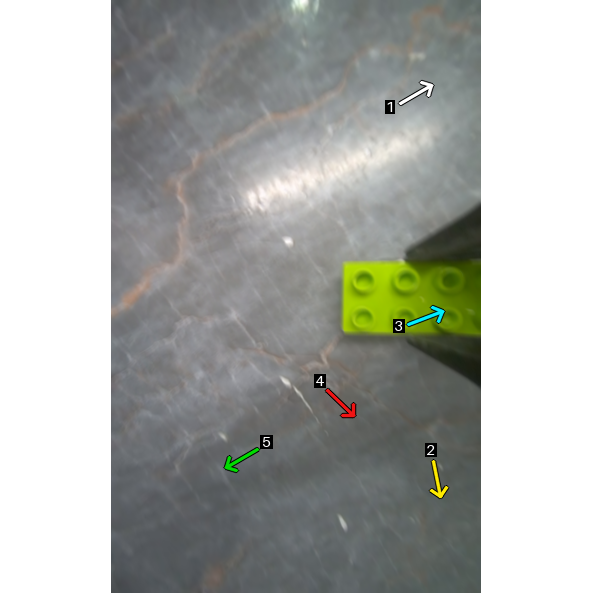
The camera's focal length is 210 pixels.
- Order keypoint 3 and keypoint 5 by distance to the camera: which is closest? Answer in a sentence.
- The closer one is keypoint 3.
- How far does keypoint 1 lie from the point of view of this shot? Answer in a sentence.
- The camera is 4.0 inches from keypoint 1.
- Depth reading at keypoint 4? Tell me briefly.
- Roughly 4.6 inches.
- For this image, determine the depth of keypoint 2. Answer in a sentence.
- I'd estimate 4.6 inches.
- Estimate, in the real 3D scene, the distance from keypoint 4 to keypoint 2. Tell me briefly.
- About 2.5 inches, straight-line.
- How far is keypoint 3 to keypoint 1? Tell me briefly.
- Straight line: 4.4 inches.
